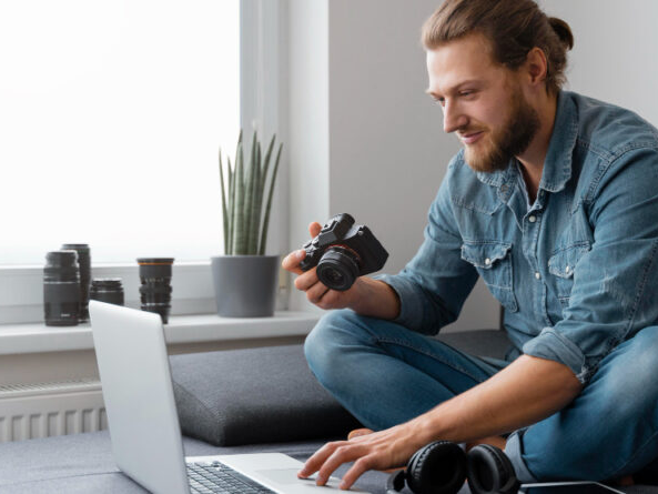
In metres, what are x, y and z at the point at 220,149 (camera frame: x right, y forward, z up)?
(-0.29, 2.46, 0.27)

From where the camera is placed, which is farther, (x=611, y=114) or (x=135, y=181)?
(x=135, y=181)

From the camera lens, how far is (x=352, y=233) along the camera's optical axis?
1.55 meters

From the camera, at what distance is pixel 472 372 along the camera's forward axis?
172 cm

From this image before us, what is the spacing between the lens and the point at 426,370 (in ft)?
5.61

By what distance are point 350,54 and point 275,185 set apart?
0.45 meters

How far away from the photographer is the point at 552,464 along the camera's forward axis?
4.48 ft

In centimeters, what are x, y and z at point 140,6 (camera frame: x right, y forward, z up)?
(-52, 249, 66)

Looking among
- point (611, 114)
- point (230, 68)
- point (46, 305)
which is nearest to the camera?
point (611, 114)

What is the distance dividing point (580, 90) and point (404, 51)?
52 cm

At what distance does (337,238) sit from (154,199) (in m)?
1.08

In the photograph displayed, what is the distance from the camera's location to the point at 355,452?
50.8 inches

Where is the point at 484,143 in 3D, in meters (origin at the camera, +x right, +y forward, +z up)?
(0.28, 1.61, 0.19)

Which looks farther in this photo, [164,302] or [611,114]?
[164,302]

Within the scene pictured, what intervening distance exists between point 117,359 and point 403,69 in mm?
1584

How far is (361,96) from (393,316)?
97cm

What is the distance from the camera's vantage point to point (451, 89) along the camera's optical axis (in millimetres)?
1595

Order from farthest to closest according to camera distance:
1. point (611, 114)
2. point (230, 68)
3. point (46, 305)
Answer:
point (230, 68)
point (46, 305)
point (611, 114)

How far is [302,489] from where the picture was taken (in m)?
1.25

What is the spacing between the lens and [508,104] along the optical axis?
1591mm

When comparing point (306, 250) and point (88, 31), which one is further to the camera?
point (88, 31)

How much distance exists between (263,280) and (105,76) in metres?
0.69

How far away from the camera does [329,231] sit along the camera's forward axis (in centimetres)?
157
